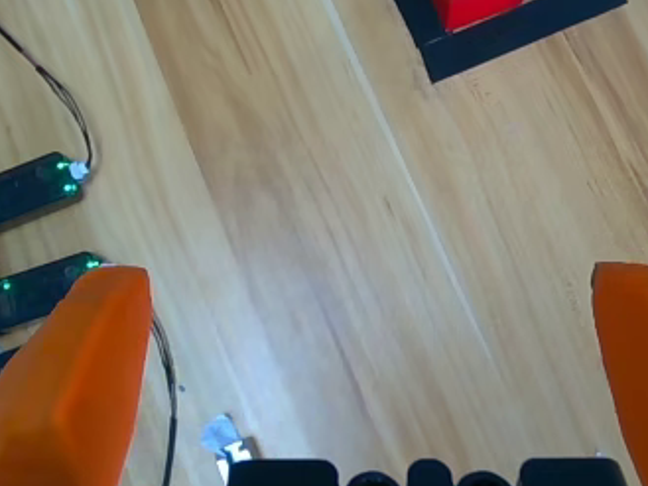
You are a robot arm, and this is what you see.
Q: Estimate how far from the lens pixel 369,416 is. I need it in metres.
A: Its depth is about 0.349 metres.
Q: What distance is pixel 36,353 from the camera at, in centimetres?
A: Approximately 11.0 centimetres.
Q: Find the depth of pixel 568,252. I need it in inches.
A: That's 13.8 inches.
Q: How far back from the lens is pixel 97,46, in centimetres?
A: I'd estimate 39.2 centimetres.
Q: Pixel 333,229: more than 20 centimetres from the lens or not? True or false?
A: True
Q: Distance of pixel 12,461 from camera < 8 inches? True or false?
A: True
